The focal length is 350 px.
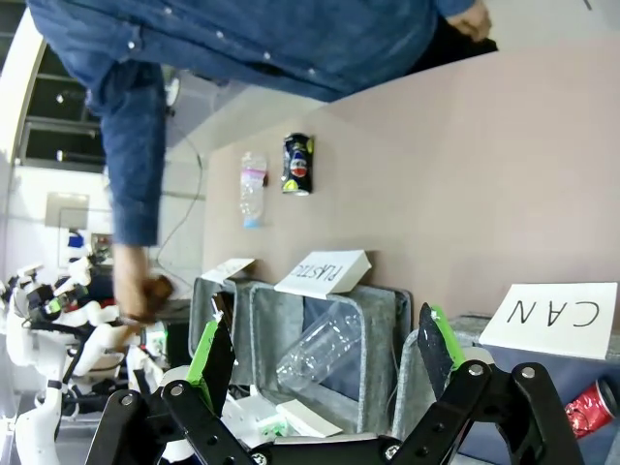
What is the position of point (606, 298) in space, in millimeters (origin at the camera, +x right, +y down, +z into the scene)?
(271, 55, 237)

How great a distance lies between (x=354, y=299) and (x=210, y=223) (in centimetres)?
69.2

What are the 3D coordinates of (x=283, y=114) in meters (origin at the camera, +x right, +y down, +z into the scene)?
(-0.186, -0.862, 2.349)

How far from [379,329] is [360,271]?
10.6 cm

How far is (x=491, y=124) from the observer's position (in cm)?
38.6

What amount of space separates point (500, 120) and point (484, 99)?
38 mm

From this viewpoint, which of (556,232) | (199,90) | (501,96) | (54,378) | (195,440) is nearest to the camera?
(195,440)

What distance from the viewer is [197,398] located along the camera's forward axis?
9.1cm

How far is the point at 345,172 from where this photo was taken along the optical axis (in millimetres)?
595

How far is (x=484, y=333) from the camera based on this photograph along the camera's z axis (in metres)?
0.297

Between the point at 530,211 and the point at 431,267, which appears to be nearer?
the point at 530,211

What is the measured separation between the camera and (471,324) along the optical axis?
37.8cm

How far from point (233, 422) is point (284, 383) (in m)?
0.346

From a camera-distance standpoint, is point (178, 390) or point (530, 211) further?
point (530, 211)

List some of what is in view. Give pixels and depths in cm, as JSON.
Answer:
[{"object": "red can", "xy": [591, 406], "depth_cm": 23.4}]

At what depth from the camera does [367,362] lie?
0.410 metres

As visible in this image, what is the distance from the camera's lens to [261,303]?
0.640 metres

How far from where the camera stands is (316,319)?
2.041ft
